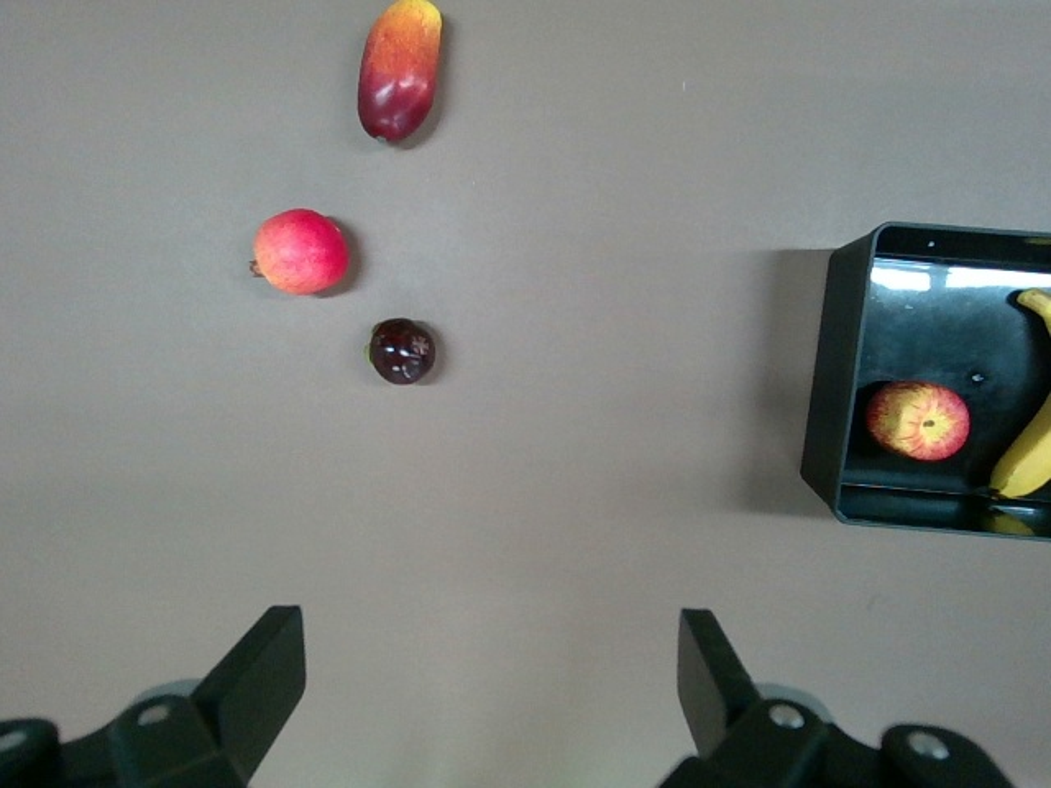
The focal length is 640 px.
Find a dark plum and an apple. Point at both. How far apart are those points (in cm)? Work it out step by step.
Dark plum: pixel (403, 345), depth ~ 56.5 cm
Apple: pixel (917, 419), depth ~ 53.8 cm
Gap across the image ~ 44.7 cm
Depth gap = 56.5 - 53.8 = 2.7 cm
Straight-line distance = sqrt(gap across the image**2 + depth gap**2) = sqrt(44.7**2 + 2.7**2) = 44.8 cm
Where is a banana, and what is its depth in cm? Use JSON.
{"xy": [1023, 468], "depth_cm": 56.8}
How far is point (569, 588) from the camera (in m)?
0.64
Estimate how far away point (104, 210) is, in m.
0.61
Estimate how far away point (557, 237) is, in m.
0.60
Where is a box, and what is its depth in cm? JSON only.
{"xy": [922, 307], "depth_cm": 58.7}
